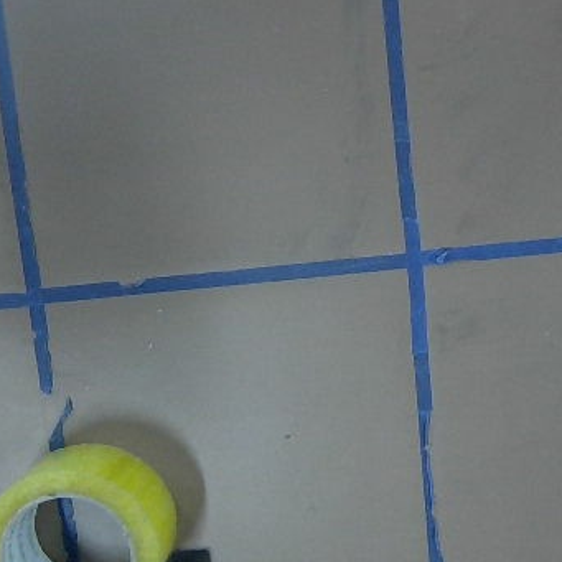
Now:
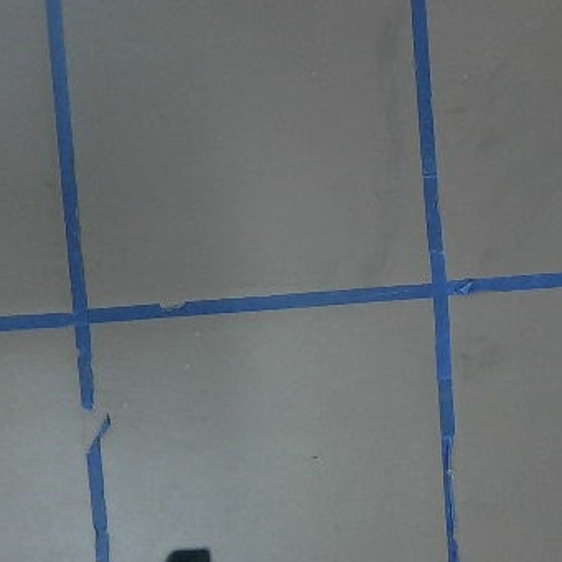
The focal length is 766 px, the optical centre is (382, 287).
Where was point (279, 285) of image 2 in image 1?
[244, 259]
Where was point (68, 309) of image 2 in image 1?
[21, 288]
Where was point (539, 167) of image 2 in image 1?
[517, 128]
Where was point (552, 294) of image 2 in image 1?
[532, 262]
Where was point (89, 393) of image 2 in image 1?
[48, 376]
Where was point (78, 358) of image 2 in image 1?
[34, 341]
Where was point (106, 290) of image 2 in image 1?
[61, 268]
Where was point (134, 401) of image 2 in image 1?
[95, 383]
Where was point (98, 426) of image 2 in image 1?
[59, 410]
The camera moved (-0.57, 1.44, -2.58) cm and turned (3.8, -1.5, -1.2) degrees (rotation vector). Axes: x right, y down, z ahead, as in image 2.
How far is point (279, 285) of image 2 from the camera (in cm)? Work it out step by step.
In image 1: (244, 259)
Lens distortion: small
Corrected for the turn = (244, 259) rotated by (-3.8, 1.5, 1.2) degrees = (265, 307)
Parallax in y = 307 - 285 = 22 px
Pixels from centre = 307 - 287 = 20 px
Depth = (focal length · move down - pixels from centre · move ahead) / parallax = (766 · 1.44 - 20 · (-2.58)) / 22 = (1103.04 - (-51.6)) / 22 = 1154.64 / 22 = 52.5 cm
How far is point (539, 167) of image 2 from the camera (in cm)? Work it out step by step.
In image 1: (517, 128)
Lens distortion: small
Corrected for the turn = (517, 128) rotated by (-3.8, 1.5, 1.2) degrees = (539, 183)
Parallax in y = 183 - 167 = 16 px
Pixels from centre = 183 - 287 = -104 px
Depth = (focal length · move down - pixels from centre · move ahead) / parallax = (766 · 1.44 - (-104) · (-2.58)) / 16 = (1103.04 - 268.32) / 16 = 834.72 / 16 = 52.2 cm
